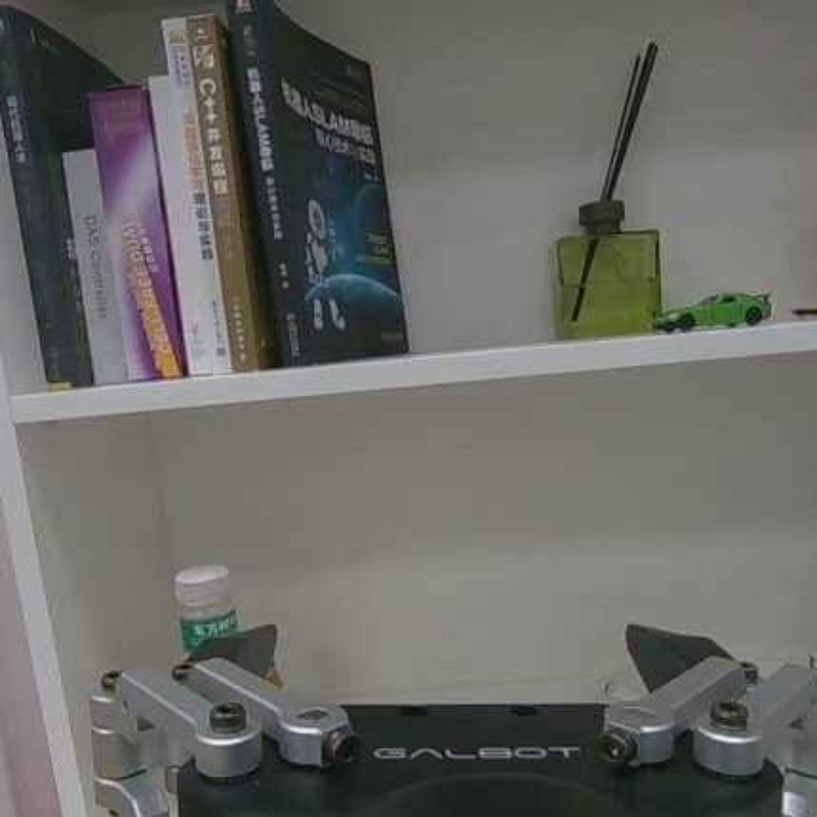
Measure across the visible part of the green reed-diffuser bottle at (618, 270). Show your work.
True size ≈ 8.9 cm
Edges: (557, 270), (659, 270)
Size in pixels = 659 − 557 = 102 px
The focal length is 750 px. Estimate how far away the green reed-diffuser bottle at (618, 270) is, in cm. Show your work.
Distance = focal length × true size ÷ size in pixels = 750 × 8.9 ÷ 102 = 65.4 cm
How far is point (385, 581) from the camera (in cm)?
75.0
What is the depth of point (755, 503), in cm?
73.2
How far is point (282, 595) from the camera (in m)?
0.75
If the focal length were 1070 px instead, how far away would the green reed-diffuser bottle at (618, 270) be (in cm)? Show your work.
Distance = focal length × true size ÷ size in pixels = 1070 × 8.9 ÷ 102 = 93.4 cm
